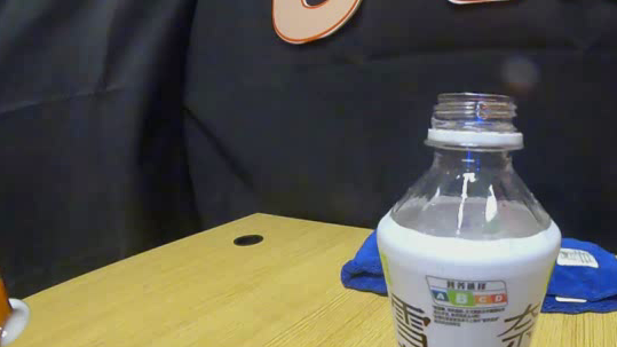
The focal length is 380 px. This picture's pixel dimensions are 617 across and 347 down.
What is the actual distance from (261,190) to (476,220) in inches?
27.64

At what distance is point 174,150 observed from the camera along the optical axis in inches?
37.57

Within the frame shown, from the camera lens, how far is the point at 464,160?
0.09 m

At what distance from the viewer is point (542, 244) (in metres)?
0.08

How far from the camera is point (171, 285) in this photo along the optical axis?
0.48 m

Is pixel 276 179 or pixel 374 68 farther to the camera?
pixel 276 179

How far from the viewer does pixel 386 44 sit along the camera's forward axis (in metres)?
0.49

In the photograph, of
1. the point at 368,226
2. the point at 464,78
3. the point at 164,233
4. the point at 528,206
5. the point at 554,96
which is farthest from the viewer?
the point at 164,233

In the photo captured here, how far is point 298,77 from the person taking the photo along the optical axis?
631 mm

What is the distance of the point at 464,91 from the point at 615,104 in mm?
185

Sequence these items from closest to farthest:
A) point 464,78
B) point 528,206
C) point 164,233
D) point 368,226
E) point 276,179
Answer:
1. point 528,206
2. point 464,78
3. point 368,226
4. point 276,179
5. point 164,233

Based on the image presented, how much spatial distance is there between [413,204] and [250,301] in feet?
1.15

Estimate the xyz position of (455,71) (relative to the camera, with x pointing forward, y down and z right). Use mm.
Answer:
(419, -149, 172)

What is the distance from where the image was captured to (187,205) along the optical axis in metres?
0.98

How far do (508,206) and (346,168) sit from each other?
1.664 ft

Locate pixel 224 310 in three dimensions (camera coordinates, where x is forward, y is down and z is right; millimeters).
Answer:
(385, 165, -106)

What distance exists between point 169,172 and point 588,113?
0.93m

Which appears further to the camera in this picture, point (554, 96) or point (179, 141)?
point (179, 141)

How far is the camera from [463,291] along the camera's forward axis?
0.08 meters

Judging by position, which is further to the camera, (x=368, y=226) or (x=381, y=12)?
(x=368, y=226)

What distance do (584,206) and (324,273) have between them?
0.33 meters

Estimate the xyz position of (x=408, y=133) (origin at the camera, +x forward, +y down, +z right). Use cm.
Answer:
(49.3, -6.4, 13.5)

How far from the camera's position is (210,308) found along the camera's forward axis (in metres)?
0.40
